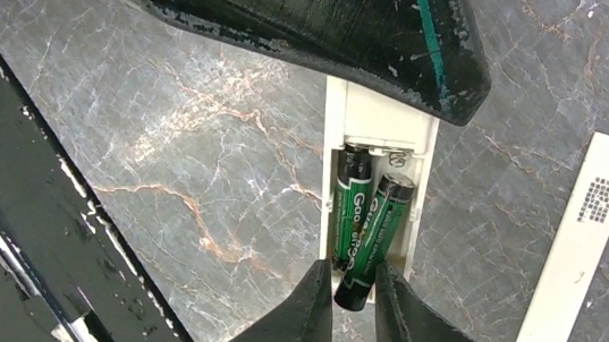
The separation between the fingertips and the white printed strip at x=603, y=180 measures 19.1 cm.
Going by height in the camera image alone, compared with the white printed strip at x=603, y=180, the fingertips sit lower.
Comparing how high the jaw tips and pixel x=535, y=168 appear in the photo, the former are lower.
